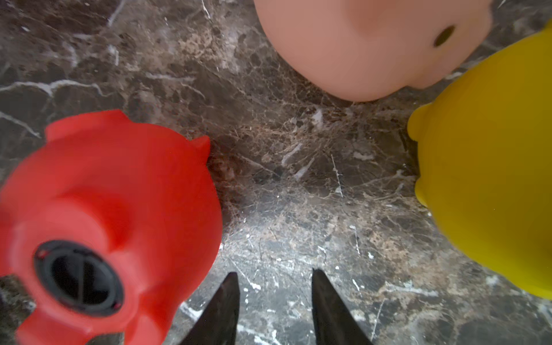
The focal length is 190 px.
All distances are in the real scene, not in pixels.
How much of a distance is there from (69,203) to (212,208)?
0.216ft

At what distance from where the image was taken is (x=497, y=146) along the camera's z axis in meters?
0.078

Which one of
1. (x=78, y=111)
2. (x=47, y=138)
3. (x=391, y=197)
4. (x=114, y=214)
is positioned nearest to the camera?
(x=114, y=214)

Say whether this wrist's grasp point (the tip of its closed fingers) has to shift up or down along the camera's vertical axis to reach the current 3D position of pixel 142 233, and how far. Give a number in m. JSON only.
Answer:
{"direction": "up", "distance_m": 0.025}

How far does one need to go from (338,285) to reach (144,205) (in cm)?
16.2

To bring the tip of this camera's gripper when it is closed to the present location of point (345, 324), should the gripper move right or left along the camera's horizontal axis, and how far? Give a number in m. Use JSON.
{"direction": "right", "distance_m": 0.023}

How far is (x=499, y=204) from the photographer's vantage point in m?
0.080

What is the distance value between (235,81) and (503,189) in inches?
6.83

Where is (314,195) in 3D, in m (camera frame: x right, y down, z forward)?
(0.034, 0.019, 0.165)

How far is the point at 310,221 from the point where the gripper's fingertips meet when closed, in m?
0.079

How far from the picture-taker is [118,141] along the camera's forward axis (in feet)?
0.322

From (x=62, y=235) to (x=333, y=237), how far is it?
0.544ft

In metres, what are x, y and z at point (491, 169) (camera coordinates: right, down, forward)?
(0.090, -0.001, 0.080)

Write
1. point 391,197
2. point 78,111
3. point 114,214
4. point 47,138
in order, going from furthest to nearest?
point 78,111 → point 391,197 → point 47,138 → point 114,214

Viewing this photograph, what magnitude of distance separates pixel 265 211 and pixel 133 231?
10.4cm

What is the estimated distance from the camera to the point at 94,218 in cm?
7.3

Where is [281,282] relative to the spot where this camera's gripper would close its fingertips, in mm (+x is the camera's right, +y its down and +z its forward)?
(5, 44, 81)

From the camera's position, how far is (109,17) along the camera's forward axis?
176 millimetres

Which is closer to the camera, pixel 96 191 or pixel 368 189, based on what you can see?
pixel 96 191

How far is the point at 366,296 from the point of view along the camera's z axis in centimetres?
16.7

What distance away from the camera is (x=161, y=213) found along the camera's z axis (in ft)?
0.309

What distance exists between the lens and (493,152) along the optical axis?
0.079 m

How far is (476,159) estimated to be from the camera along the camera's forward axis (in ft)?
0.280

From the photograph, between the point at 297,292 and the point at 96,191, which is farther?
the point at 297,292

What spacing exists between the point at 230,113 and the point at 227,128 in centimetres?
1.3

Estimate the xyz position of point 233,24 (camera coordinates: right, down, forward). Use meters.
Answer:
(-0.035, -0.115, 0.163)

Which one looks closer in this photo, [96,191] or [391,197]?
[96,191]
